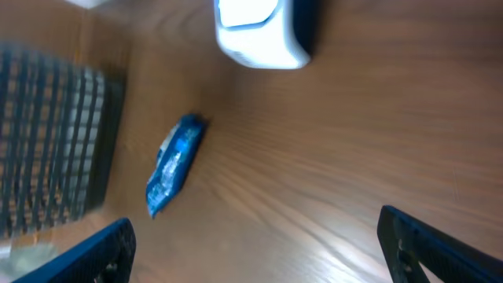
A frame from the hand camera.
Side to side, the width of the blue packet is about 0.05 meters.
The longest measurement of the blue packet is around 0.18 meters.
